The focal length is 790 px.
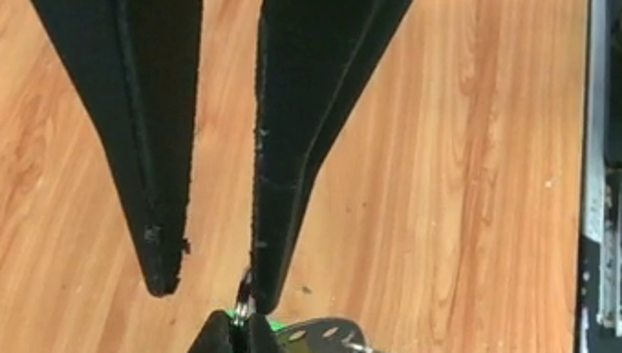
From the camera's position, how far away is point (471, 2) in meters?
0.59

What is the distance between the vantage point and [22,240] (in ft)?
1.66

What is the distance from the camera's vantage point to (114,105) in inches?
4.58

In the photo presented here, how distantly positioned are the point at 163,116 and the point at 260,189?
0.02m

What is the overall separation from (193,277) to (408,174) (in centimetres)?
15.3

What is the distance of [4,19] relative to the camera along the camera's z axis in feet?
1.99

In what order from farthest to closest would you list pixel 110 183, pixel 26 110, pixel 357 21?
pixel 26 110, pixel 110 183, pixel 357 21

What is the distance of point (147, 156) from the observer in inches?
4.86

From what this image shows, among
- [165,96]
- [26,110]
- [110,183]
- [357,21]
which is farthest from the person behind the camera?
[26,110]

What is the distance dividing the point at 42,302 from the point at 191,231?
4.10 inches

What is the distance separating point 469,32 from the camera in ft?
1.88

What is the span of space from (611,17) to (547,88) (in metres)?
0.08

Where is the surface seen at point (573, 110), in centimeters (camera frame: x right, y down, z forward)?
(17.0, -4.2, 53.5)

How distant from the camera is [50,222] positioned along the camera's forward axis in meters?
0.51

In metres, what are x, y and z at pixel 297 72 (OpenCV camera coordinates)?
(-0.002, -0.014, 0.109)

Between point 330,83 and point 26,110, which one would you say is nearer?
point 330,83

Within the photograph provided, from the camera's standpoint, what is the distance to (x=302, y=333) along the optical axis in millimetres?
458

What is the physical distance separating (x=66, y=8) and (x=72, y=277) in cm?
41.4

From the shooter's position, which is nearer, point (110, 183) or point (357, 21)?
point (357, 21)

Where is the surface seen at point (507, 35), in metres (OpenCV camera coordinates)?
(0.135, -0.097, 0.569)

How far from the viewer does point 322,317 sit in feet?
1.55

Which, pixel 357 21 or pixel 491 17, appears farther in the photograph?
pixel 491 17
